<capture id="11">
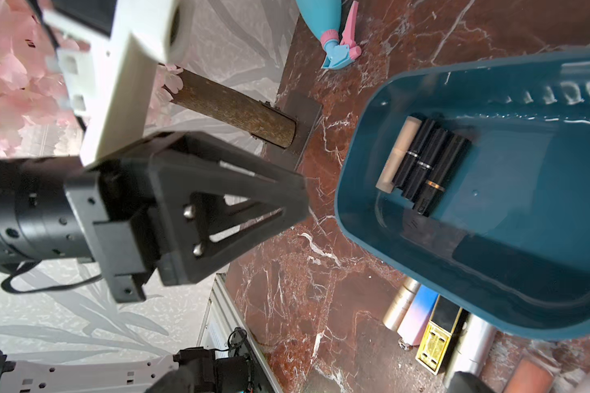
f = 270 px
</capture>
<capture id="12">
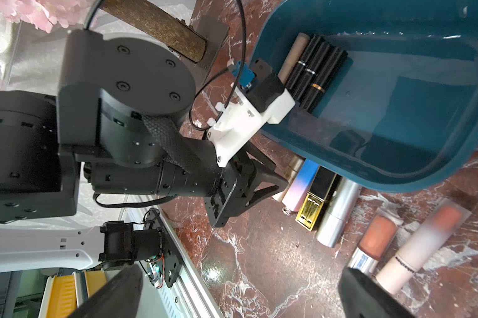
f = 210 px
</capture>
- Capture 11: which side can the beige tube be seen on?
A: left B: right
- B
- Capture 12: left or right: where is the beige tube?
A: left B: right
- B
